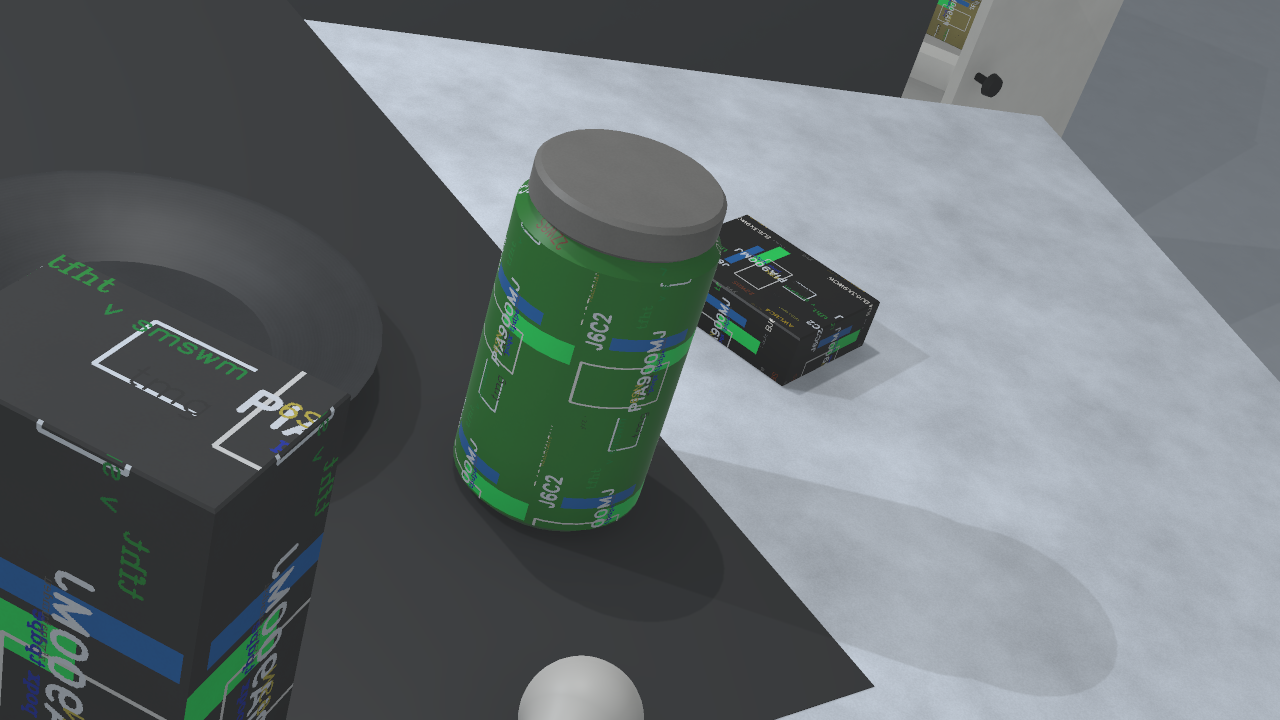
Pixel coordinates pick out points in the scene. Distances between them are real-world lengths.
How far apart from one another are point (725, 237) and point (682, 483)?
6.81 inches

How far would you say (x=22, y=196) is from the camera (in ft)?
2.306

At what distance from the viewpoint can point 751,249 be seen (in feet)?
2.680

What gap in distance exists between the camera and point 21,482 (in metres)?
0.412

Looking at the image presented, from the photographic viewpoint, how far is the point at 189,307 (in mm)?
696

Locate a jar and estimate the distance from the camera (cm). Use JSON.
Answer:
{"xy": [588, 328], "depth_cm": 58.4}

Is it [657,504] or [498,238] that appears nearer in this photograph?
[657,504]

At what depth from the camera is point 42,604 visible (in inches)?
16.96

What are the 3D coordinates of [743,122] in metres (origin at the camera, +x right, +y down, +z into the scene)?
(0.064, -0.147, 1.006)

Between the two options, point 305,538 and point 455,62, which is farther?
point 455,62

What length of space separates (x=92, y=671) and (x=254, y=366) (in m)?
0.092

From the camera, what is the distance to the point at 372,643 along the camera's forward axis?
1.875 feet

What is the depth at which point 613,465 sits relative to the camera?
0.626m

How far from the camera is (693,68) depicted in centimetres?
129.1

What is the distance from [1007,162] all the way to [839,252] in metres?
0.219

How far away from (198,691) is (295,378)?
87 millimetres

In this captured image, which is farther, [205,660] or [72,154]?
[72,154]

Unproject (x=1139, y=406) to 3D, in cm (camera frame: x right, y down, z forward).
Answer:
(26.1, 2.4, 84.8)
